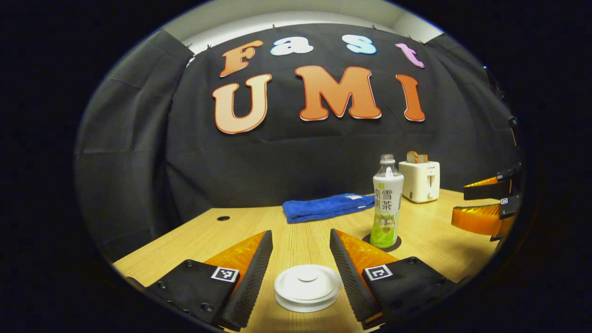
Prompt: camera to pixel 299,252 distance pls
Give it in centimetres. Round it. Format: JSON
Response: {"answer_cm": 30}

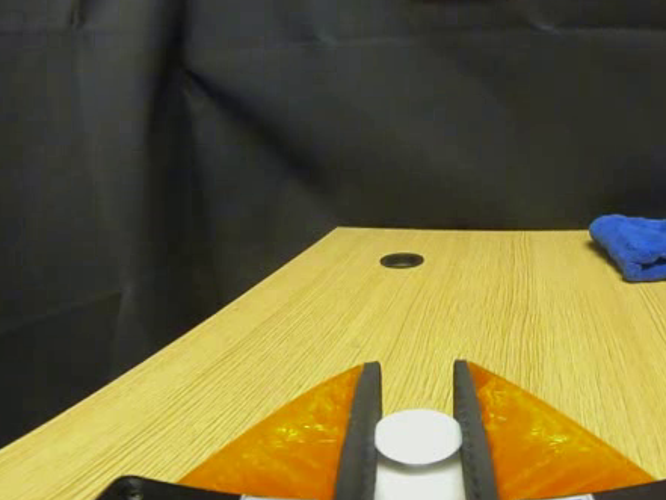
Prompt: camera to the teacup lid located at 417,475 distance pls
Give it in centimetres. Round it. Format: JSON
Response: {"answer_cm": 10}

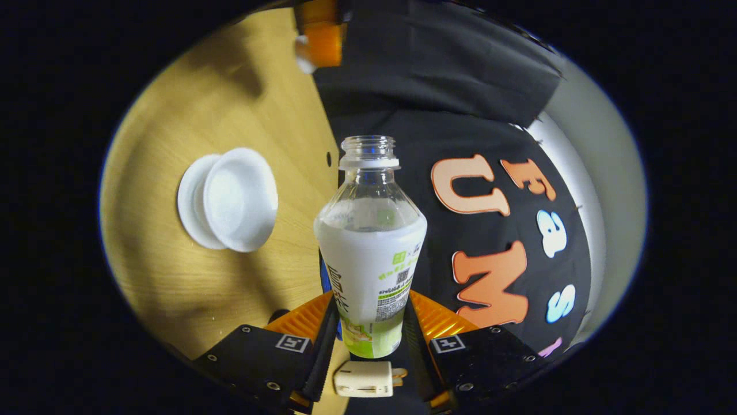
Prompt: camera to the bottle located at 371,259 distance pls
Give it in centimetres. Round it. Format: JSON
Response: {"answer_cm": 7}

